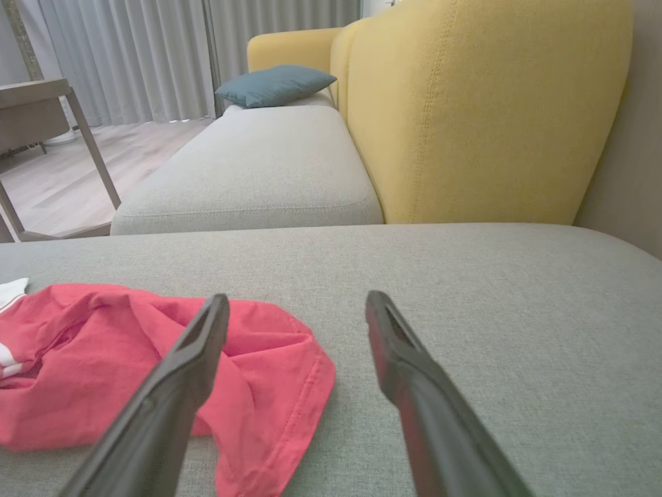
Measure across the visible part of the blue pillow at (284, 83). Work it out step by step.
Real size ≈ 52.1 cm
Edge pixels: (226, 98), (327, 73)
Size in the image = sqrt((327 - 226)^2 + (98 - 73)^2) = 104 px
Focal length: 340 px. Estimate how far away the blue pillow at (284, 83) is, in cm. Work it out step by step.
Depth = focal length * real size / size in the image = 340 * 52.1 / 104 = 170.3 cm
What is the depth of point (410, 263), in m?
0.375
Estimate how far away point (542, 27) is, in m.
0.421
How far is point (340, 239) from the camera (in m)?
0.441
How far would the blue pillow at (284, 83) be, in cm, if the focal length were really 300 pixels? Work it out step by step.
Depth = focal length * real size / size in the image = 300 * 52.1 / 104 = 150.3 cm
